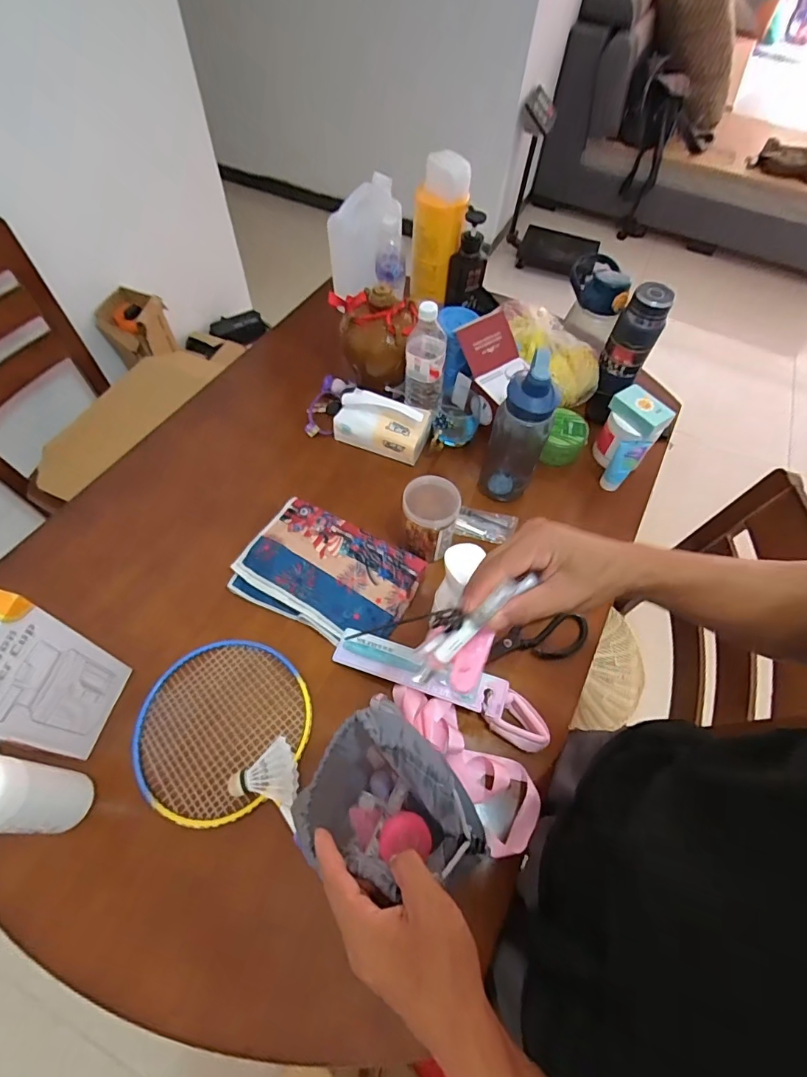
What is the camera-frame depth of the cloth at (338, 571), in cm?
74.0
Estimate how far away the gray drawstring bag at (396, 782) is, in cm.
44.8
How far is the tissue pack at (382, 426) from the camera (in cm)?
86.0
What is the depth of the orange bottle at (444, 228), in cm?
97.4
